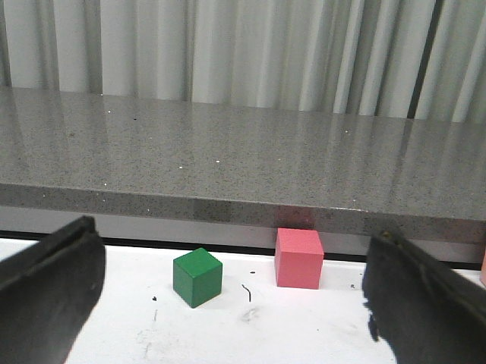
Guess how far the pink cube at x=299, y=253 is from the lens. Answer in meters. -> Estimated at 0.506 meters.
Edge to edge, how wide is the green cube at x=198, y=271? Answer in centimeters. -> Somewhere near 7.5 centimeters.
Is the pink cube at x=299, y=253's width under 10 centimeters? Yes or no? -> yes
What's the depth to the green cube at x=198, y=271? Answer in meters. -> About 0.473 meters.
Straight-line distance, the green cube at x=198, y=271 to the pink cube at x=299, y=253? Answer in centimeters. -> About 13.8 centimeters.
